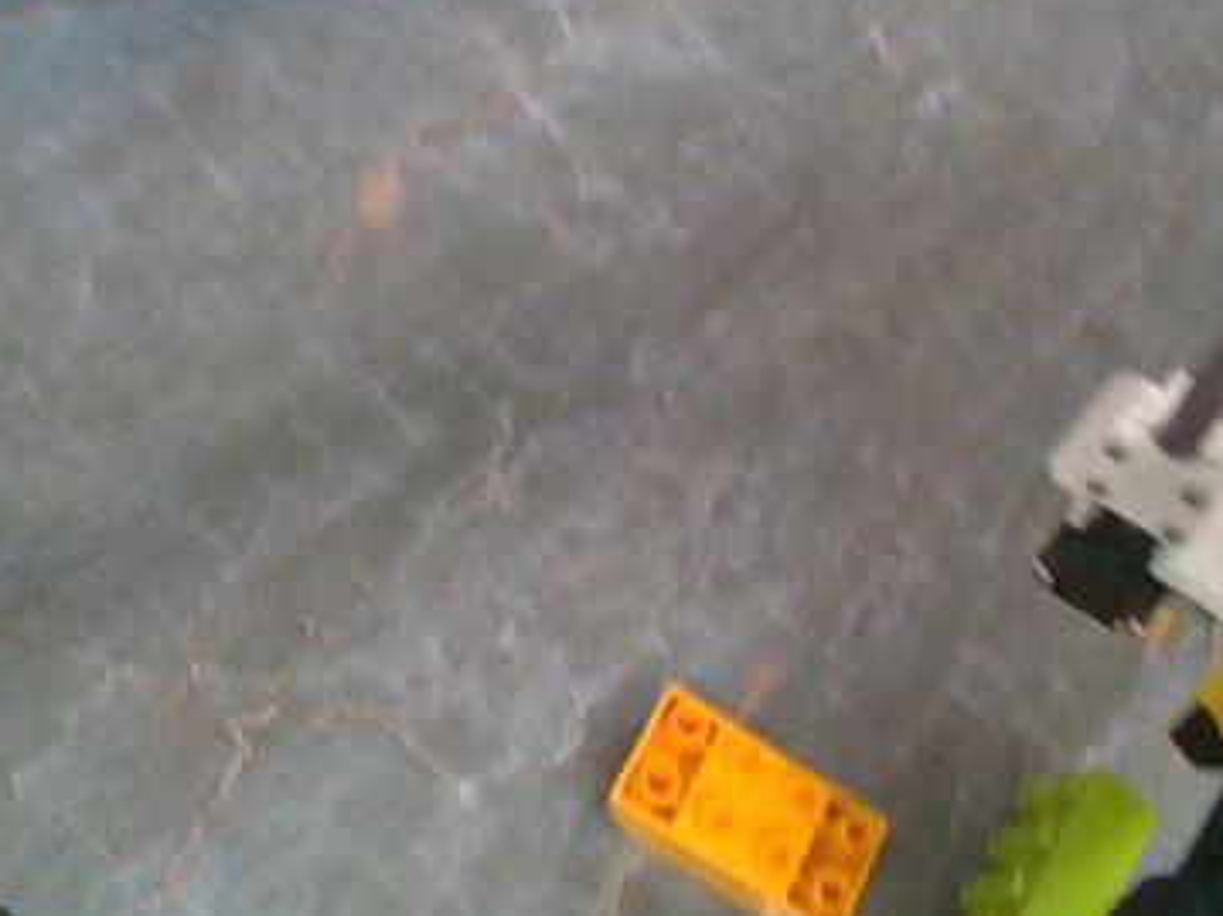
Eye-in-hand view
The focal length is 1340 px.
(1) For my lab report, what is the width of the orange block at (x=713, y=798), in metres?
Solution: Somewhere near 0.035 m.
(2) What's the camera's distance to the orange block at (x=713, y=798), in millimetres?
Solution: 310 mm, roughly.
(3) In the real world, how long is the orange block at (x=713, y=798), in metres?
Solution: 0.063 m end to end.
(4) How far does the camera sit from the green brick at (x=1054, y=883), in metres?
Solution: I'd estimate 0.320 m.
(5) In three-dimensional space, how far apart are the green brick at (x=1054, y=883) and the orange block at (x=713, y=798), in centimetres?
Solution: Straight line: 8.6 cm.
